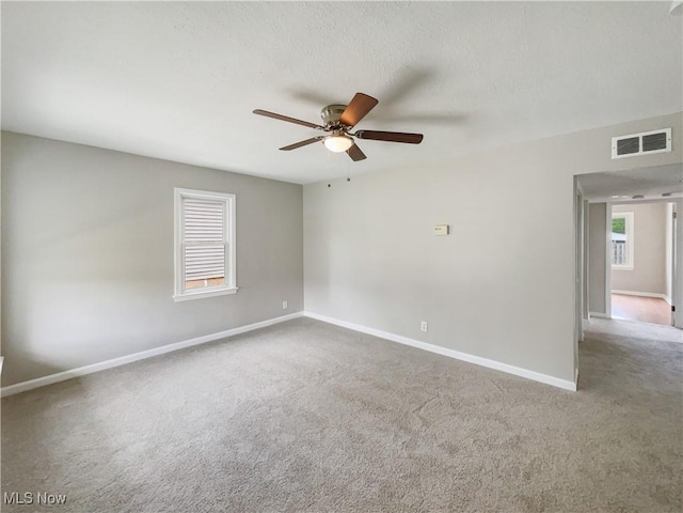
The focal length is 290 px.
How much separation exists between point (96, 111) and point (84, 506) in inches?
108

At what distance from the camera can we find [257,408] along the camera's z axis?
2.54 meters

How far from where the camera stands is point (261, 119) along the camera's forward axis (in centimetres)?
248

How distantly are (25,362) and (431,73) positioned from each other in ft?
14.6

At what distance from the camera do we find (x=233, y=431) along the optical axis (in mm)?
2244

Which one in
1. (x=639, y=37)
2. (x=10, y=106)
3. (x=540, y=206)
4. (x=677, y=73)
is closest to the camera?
(x=639, y=37)

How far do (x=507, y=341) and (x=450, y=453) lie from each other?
1714 millimetres

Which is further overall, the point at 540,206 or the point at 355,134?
the point at 540,206

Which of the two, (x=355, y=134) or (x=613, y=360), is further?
(x=613, y=360)

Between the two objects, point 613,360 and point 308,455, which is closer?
point 308,455

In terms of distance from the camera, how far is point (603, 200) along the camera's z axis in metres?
5.00

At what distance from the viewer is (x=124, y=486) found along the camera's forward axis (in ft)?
5.68

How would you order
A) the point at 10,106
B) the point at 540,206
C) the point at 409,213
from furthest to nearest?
the point at 409,213 → the point at 540,206 → the point at 10,106

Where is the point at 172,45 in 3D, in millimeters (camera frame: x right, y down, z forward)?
(-923, -1150, 1569)

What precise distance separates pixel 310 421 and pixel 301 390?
51 cm

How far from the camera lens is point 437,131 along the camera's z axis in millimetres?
2799

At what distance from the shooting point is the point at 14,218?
2762mm

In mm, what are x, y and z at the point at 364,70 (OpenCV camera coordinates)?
(143, -1159, 1790)

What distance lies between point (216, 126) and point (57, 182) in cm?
187

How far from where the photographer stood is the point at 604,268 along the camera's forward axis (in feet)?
17.4

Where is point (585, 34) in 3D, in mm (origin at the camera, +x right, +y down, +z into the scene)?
(1267, -1150, 1494)

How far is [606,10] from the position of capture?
4.41ft

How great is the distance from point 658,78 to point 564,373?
2532 millimetres
